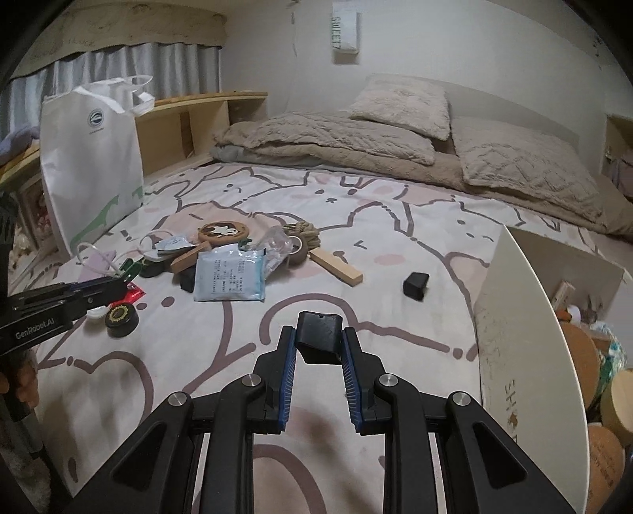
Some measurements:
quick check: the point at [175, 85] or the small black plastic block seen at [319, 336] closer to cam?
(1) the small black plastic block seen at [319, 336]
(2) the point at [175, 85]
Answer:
(1) the small black plastic block seen at [319, 336]
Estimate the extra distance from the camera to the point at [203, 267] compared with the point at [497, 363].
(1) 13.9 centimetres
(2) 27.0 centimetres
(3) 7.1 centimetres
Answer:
(1) 13.9 centimetres
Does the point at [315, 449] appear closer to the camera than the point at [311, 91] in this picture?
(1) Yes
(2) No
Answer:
(1) Yes
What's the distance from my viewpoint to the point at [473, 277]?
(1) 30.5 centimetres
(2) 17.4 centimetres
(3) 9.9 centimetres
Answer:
(1) 30.5 centimetres
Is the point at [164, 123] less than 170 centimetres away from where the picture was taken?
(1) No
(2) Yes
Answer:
(2) Yes
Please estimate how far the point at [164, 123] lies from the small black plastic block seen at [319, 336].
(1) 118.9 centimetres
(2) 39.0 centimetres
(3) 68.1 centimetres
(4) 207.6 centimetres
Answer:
(1) 118.9 centimetres
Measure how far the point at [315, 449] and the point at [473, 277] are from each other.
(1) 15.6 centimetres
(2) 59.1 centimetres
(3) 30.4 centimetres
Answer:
(3) 30.4 centimetres
